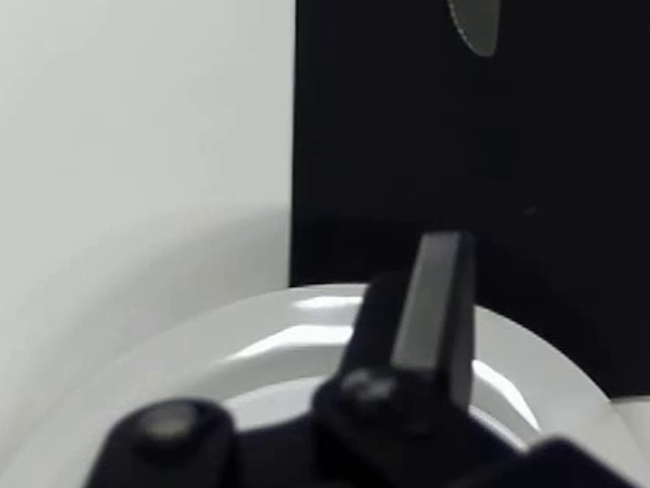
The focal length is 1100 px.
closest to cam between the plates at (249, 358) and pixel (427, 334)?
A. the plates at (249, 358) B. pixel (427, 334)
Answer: B.
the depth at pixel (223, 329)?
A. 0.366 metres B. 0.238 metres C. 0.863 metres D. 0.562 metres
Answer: A.
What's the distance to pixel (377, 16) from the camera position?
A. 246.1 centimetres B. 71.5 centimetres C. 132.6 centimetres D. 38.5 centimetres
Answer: D.
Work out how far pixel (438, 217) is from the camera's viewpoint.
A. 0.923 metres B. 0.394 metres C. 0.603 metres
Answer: B.
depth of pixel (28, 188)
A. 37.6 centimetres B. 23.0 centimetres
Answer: A.
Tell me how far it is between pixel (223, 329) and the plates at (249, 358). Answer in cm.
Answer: 1.3 centimetres
